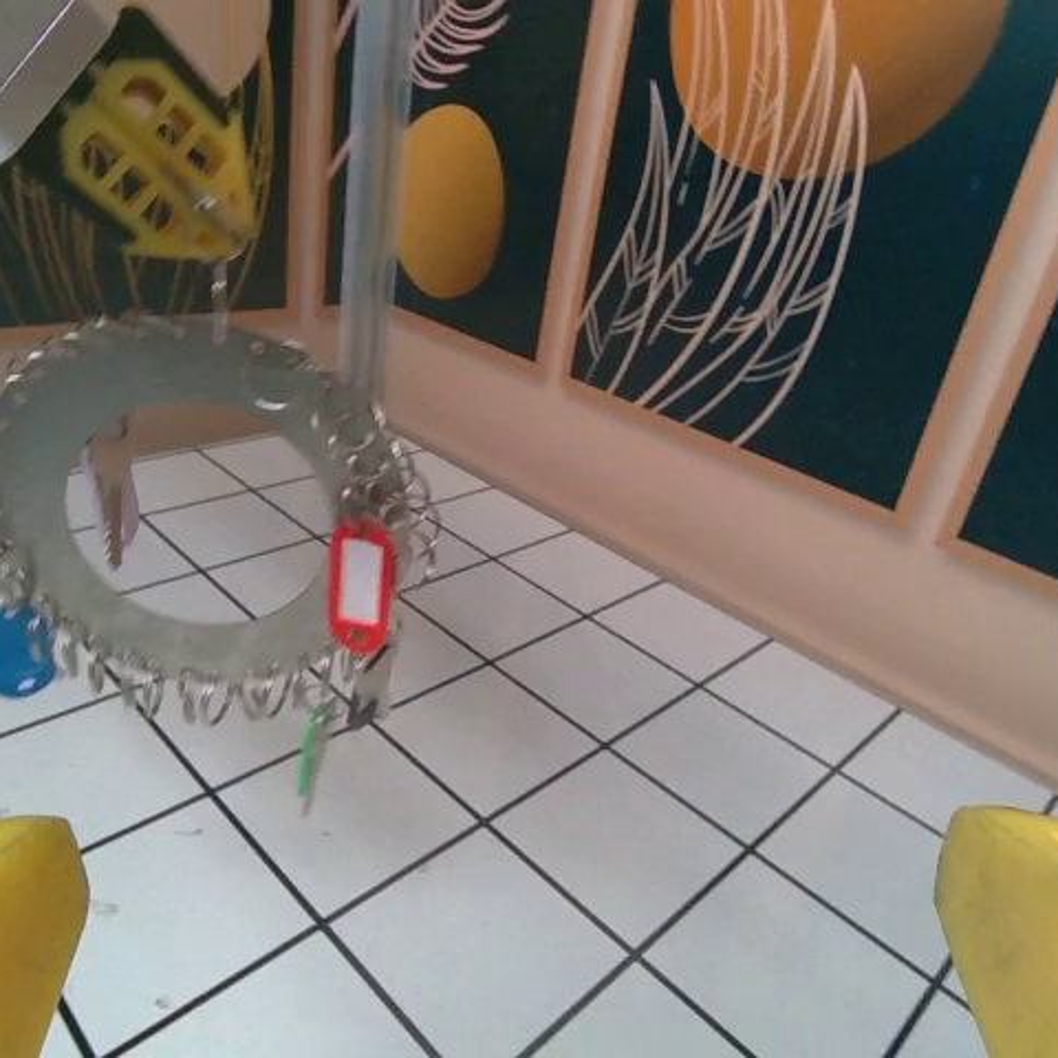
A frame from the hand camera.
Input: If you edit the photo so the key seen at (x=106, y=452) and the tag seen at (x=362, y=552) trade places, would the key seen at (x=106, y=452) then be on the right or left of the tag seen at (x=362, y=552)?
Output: Right.
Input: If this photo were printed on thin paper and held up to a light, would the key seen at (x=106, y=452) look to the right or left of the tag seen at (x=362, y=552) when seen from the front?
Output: Left.
